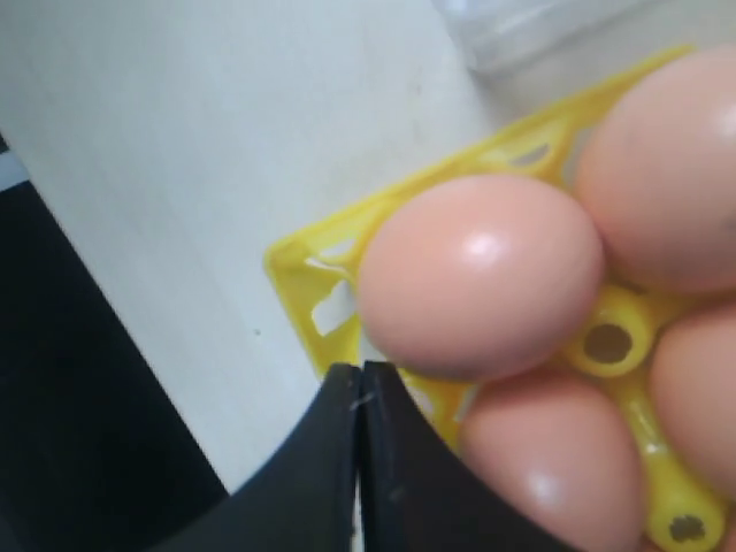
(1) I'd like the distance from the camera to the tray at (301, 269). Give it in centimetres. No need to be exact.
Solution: Approximately 16 centimetres.
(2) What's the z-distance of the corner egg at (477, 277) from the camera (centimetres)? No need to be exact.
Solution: About 10 centimetres.
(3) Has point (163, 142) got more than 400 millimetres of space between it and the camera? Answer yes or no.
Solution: no
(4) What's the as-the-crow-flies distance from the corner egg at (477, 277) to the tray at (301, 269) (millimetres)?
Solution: Best guess: 67 millimetres.
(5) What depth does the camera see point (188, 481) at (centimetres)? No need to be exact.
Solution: I'd say 22 centimetres.
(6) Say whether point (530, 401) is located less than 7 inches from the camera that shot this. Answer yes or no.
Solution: yes
